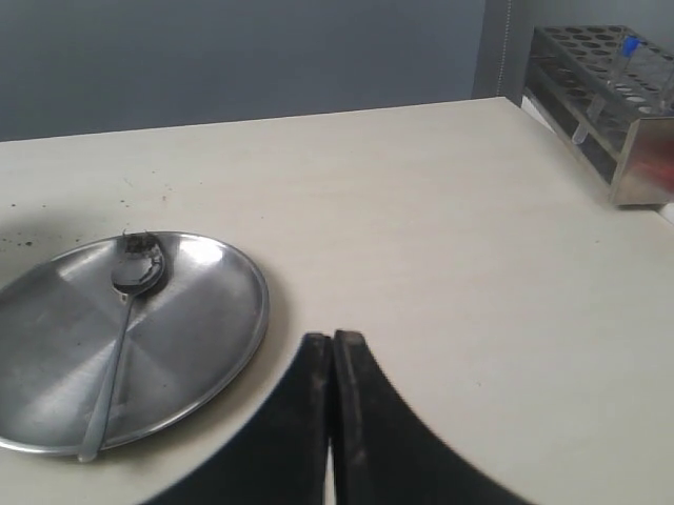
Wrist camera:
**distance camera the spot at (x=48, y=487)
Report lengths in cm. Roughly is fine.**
About 28 centimeters from the camera.

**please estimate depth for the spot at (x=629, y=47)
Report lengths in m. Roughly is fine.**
Somewhere near 0.50 meters.

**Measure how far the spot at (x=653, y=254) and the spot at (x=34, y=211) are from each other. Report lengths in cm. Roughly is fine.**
Best guess: 55 centimeters.

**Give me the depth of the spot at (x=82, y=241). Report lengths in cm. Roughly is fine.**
Its depth is about 46 centimeters.

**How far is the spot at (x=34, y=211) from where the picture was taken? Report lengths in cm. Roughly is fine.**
50 centimeters.

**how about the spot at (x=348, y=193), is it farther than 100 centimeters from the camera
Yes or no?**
no

